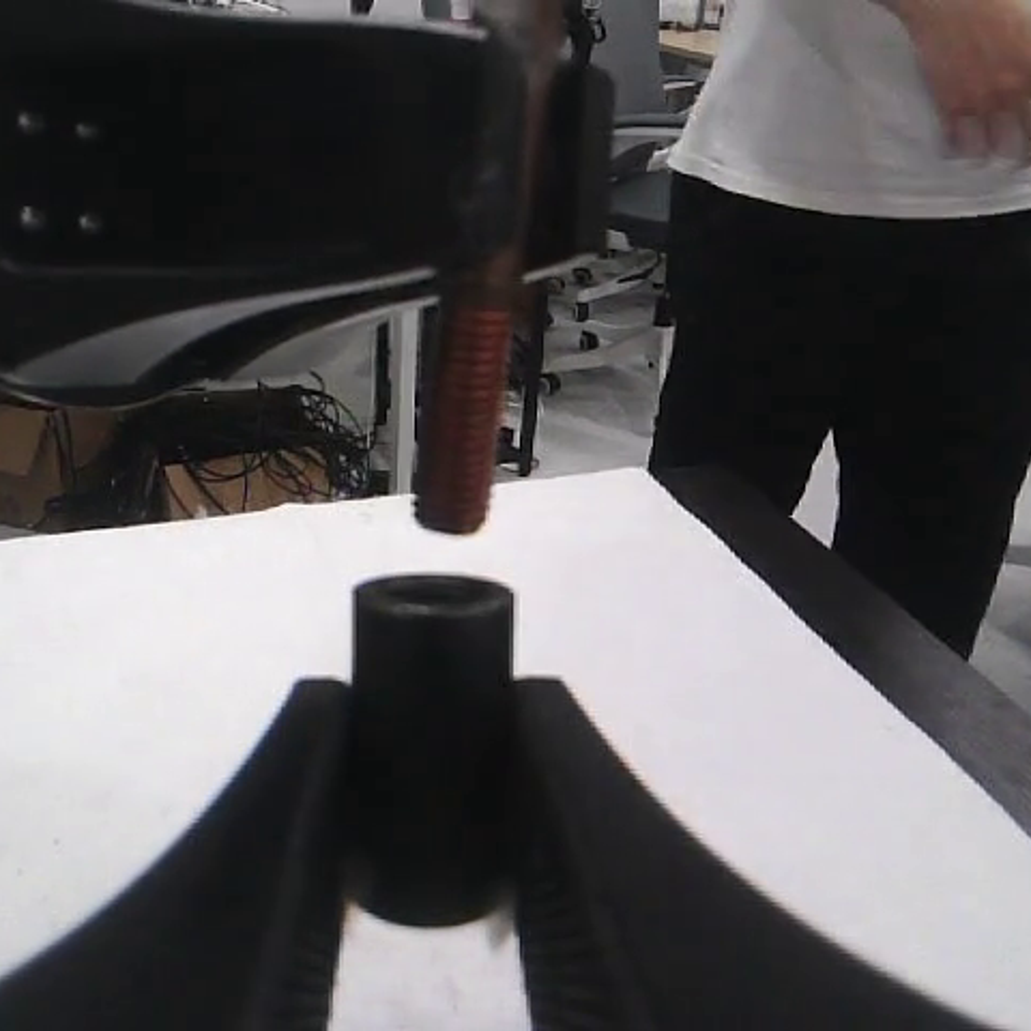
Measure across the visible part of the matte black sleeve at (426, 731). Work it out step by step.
Physical size ≈ 3.5 cm
Edge pixels: (426, 576), (426, 926)
Size in pixels = 926 - 576 = 350 px
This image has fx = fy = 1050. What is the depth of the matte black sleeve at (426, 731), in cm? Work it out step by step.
Depth = focal length · physical size / size in pixels = 1050 · 3.5 / 350 = 10.5 cm
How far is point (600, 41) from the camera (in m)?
2.212
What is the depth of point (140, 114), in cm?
12.7
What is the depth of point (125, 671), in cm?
60.5
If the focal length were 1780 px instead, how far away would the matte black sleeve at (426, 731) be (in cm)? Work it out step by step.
Depth = focal length · physical size / size in pixels = 1780 · 3.5 / 350 = 17.8 cm
